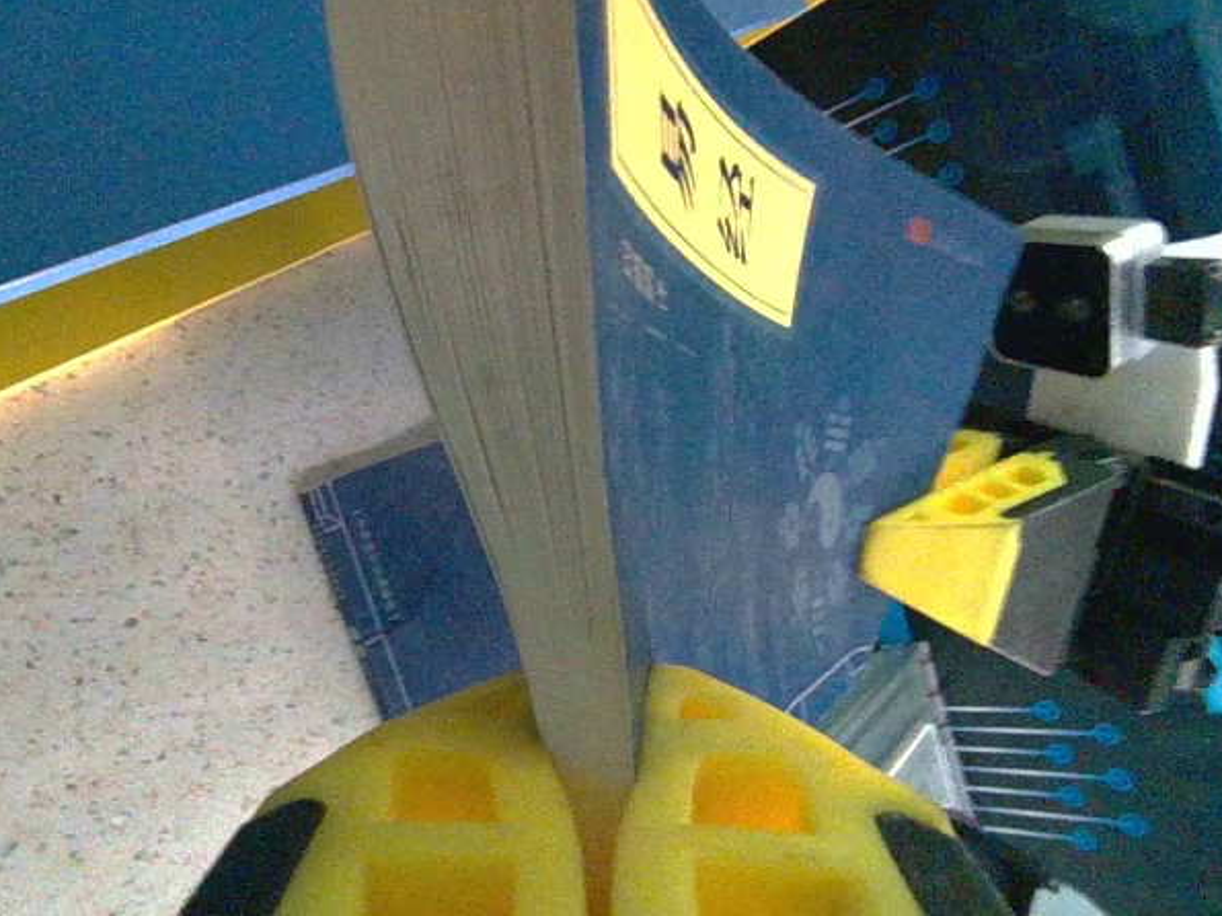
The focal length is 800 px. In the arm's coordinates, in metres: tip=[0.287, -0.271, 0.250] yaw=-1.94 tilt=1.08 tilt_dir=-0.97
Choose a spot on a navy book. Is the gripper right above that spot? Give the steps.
Navy book: at (750, 403)
Going straight down, the gripper lands at: (44, 702)
Error right in the picture ≈ 0.055 m
Error up in the picture ≈ 0.058 m
Picture right, in the arm's axes = (cos(yaw), sin(yaw)) = (cos(-1.94), sin(-1.94)) = (-0.361, -0.933)
Picture up, in the arm's axes = (-sin(yaw), cos(yaw)) = (0.933, -0.361)
Move = error right × picture right + error up × picture up = 0.055 × (-0.361, -0.933) + 0.058 × (0.933, -0.361) = (0.034, -0.072) m
Target = tip + move = (0.287, -0.271) + (0.034, -0.072) = (0.321, -0.343) m
Distance to move = √(0.034² + (-0.072)²) = 0.080 m
Lined up (within 0.02 m)? 0.080 ≥ 0.02, so no
